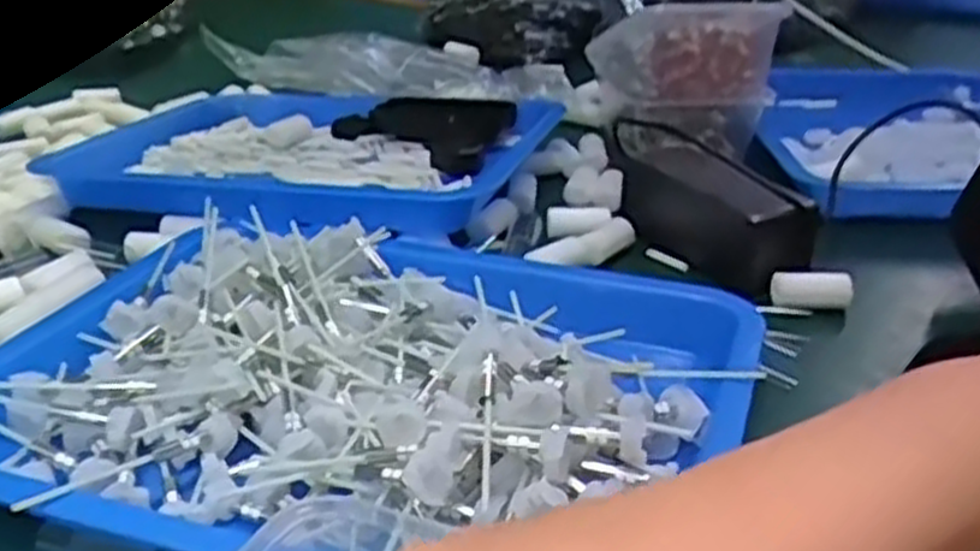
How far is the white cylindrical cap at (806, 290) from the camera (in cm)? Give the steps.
Endpoints: (769, 290), (854, 290)
Real size: about 4.7 cm
Size in the image = 854 - 769 = 85 px
Focal length: about 950 px
Depth = focal length * real size / size in the image = 950 * 4.7 / 85 = 52.5 cm
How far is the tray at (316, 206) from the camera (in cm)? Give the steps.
Endpoints: (30, 163), (509, 176)
Real size: about 35.9 cm
Size in the image = sqrt((509 - 30)^2 + (176 - 163)^2) = 479 px
Depth = focal length * real size / size in the image = 950 * 35.9 / 479 = 71.2 cm
